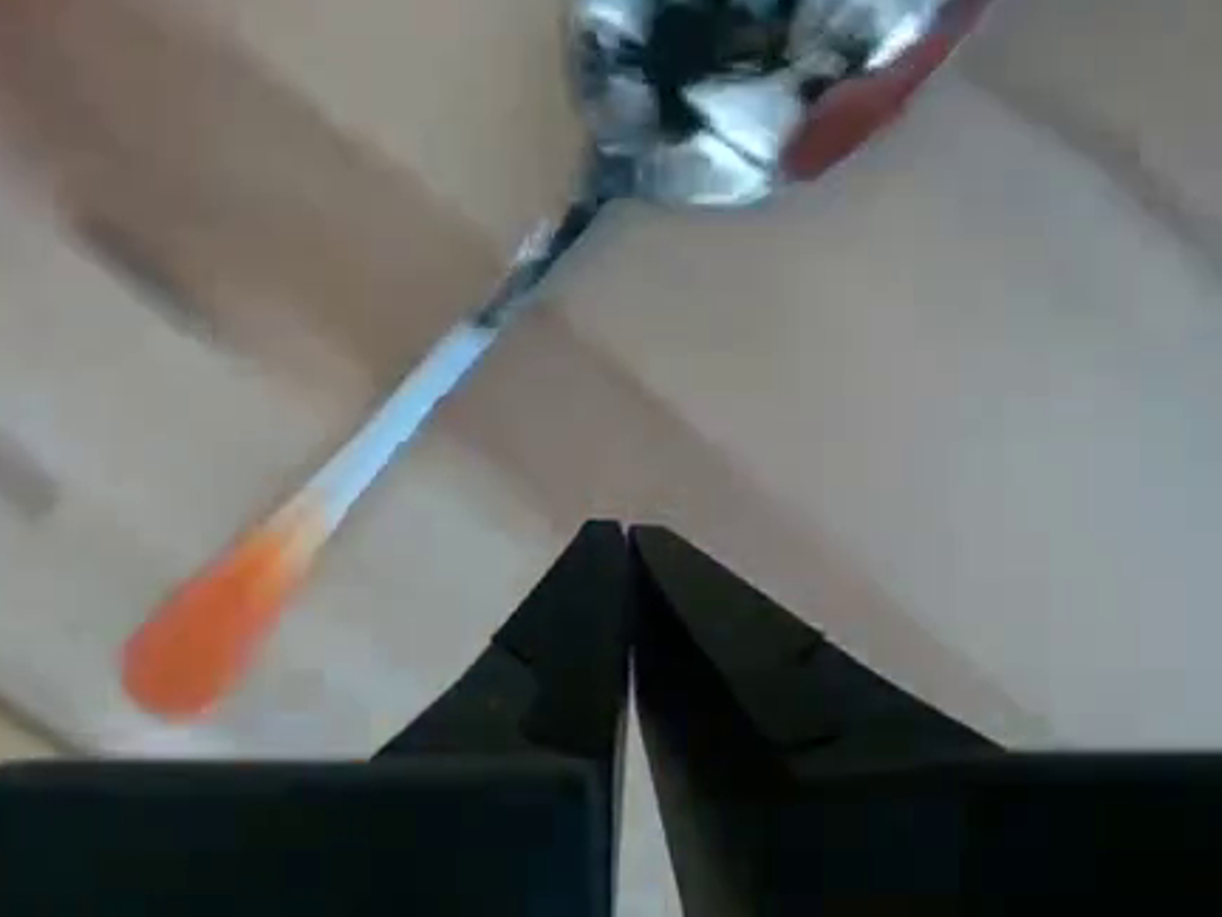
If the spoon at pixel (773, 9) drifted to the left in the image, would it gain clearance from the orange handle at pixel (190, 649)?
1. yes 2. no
2
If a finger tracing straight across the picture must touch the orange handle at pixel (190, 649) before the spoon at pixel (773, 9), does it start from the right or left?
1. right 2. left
2
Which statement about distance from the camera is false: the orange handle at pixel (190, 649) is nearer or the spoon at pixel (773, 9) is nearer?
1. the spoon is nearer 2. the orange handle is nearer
2
